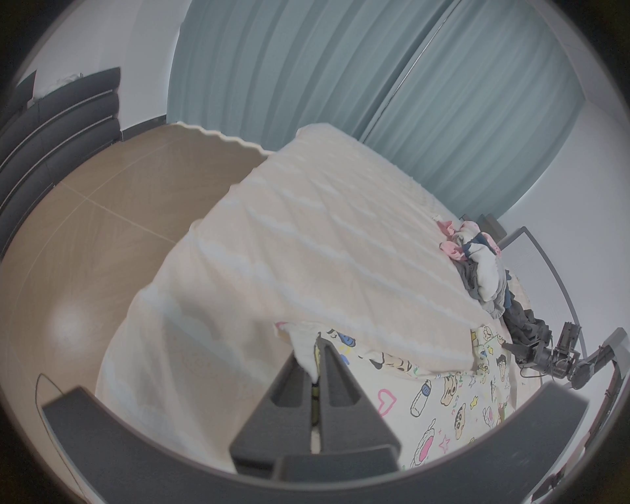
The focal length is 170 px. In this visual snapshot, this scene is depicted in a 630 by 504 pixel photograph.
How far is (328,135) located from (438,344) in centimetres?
80.5

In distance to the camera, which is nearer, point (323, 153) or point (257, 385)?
point (257, 385)

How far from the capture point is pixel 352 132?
3.449 ft

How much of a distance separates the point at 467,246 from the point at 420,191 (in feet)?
1.633

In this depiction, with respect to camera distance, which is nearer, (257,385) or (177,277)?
(257,385)

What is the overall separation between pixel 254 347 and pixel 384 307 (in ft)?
0.512

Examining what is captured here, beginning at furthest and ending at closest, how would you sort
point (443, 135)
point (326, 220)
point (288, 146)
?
point (443, 135)
point (288, 146)
point (326, 220)

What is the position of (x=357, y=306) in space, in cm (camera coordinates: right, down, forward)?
(4.8, 6.0, 18.2)

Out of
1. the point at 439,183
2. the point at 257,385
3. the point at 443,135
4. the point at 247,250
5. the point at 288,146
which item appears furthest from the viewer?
the point at 439,183

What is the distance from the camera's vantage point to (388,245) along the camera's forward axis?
28.8 cm

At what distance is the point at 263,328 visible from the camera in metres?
0.128

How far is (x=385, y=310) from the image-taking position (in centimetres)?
19.5

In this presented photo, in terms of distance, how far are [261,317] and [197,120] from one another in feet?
5.712

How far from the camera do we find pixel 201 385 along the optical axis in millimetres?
83

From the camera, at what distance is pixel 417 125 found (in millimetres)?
918

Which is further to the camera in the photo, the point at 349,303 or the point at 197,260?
the point at 349,303

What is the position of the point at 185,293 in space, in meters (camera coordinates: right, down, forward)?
(-0.106, 0.034, 0.118)

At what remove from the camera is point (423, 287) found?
262 mm

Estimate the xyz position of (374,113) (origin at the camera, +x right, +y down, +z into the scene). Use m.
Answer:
(0.408, -0.944, 0.923)

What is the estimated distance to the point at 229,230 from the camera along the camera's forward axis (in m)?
0.174

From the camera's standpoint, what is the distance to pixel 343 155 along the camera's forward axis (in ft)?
1.729

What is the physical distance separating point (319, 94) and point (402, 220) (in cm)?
111.7

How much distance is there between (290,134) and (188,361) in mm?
1422
